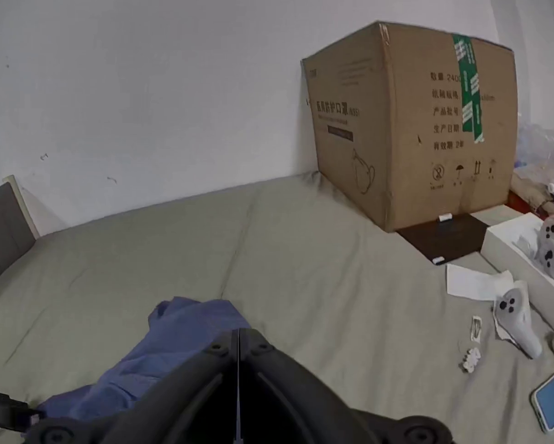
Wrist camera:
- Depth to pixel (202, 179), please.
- 108.6 cm
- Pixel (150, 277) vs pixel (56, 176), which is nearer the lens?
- pixel (150, 277)
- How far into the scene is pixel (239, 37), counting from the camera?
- 86.3 cm
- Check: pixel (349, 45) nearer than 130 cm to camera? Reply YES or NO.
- YES
